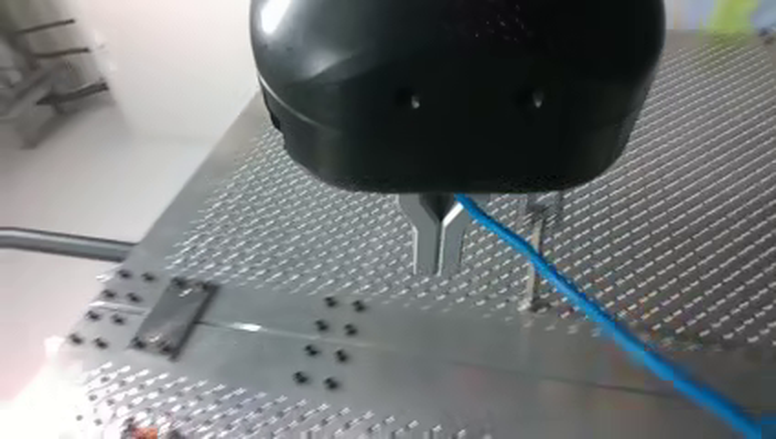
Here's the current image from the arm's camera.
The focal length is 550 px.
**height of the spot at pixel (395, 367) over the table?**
Its height is 0.0 cm.

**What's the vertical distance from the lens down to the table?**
It's 43.4 cm up.

